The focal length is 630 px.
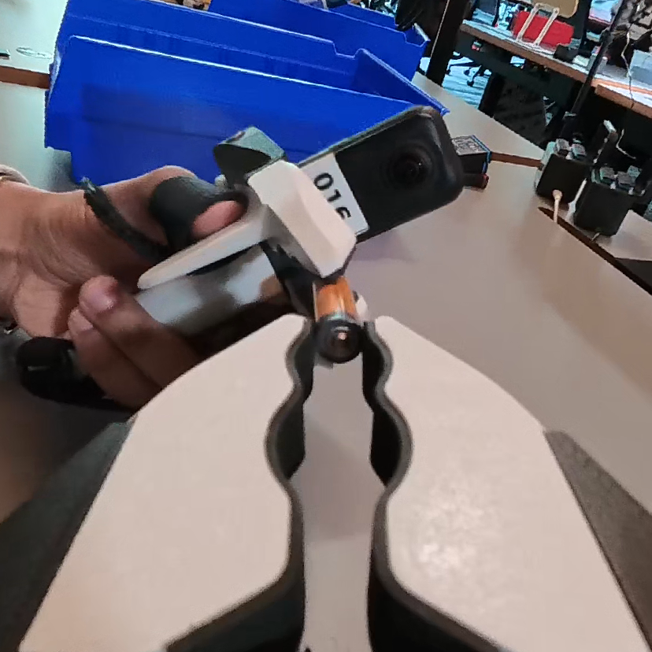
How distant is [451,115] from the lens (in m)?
1.05

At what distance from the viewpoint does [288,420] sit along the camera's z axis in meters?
0.10

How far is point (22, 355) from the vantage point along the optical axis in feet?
0.87

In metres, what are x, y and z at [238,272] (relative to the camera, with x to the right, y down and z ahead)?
(-0.031, -0.018, 0.232)

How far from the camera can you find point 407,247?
53.0cm

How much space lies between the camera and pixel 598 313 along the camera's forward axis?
1.684ft

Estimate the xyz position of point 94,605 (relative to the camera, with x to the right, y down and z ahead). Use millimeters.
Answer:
(-25, 31, 68)

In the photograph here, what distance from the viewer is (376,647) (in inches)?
3.06

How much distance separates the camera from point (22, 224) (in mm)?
267

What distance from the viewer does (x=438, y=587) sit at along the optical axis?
0.230 feet

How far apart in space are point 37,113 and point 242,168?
44.9cm

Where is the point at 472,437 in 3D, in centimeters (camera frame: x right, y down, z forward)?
(2.2, 1.7, 9.4)

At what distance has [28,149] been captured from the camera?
51.2 centimetres
